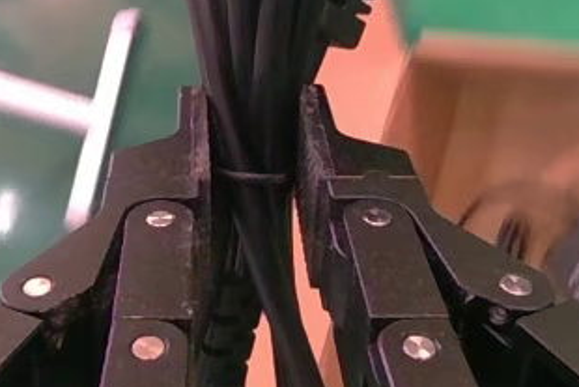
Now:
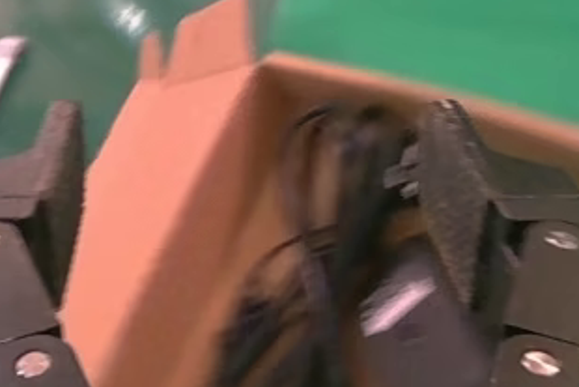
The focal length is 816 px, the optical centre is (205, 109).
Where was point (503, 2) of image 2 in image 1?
out of view
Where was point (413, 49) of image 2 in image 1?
out of view
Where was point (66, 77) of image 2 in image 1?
[187, 39]
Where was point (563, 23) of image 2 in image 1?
out of view
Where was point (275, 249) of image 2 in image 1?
hidden
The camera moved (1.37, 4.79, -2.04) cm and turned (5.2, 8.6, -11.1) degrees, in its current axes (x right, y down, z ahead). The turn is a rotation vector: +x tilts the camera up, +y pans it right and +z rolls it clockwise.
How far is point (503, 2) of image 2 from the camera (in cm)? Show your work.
Same point in image 1: out of view, so can't triangulate
Estimated depth: about 43.0 cm
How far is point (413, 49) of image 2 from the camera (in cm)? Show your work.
Same point in image 1: out of view, so can't triangulate
Estimated depth: about 44.8 cm
